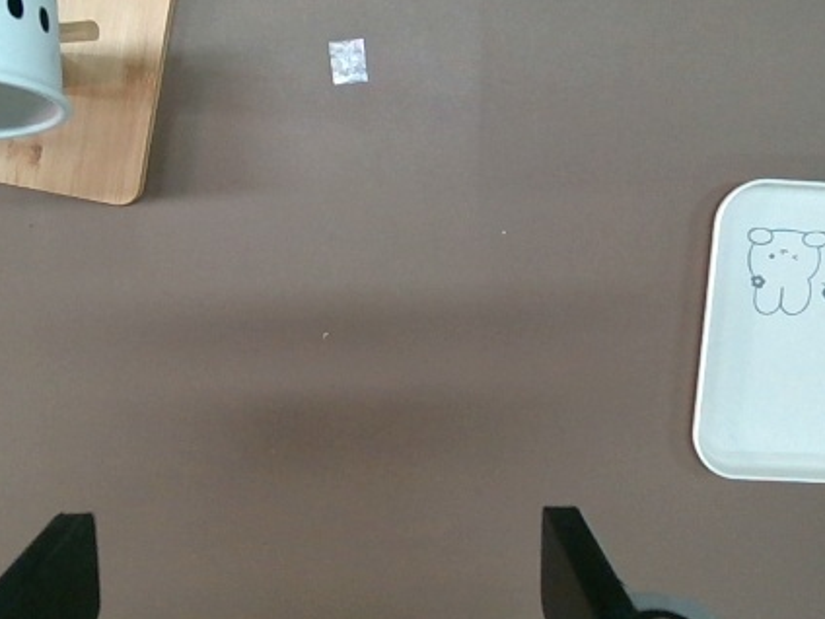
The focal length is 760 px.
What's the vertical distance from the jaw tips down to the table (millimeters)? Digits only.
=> 374
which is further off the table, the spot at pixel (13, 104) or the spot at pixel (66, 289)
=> spot at pixel (13, 104)
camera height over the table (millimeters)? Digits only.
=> 531
